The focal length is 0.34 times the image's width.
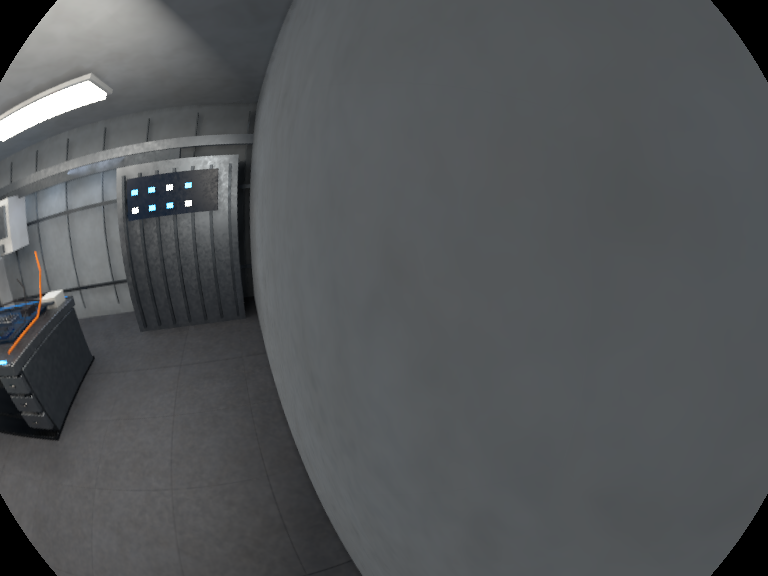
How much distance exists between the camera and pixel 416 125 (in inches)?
7.70

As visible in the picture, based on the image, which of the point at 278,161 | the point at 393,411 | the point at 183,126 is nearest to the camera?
the point at 393,411

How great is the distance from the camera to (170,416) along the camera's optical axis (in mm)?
1642

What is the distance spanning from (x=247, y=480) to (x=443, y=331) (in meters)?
2.059

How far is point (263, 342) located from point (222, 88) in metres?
3.388

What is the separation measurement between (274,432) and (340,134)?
88.39 inches

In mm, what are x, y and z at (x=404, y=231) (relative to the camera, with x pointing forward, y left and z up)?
(232, -18, 51)

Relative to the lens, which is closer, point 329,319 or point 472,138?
point 472,138

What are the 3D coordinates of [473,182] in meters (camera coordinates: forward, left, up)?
(0.157, -0.059, 0.070)

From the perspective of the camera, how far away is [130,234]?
2.201m

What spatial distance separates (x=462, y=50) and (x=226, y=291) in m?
3.824

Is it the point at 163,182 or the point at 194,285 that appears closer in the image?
the point at 163,182

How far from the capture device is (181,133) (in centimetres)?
261.8

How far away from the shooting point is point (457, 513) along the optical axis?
19.4 centimetres

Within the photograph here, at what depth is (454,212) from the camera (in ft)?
0.579

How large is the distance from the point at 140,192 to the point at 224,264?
1.538 m

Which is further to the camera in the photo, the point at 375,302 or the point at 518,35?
the point at 375,302

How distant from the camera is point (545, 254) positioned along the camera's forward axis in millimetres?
122

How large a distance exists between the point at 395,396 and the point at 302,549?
1700mm

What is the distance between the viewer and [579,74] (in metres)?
0.076

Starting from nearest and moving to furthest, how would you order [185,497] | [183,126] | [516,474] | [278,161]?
1. [516,474]
2. [278,161]
3. [185,497]
4. [183,126]

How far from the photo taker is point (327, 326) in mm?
467

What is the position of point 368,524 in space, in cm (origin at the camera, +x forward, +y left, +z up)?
(47.4, 3.9, -59.9)
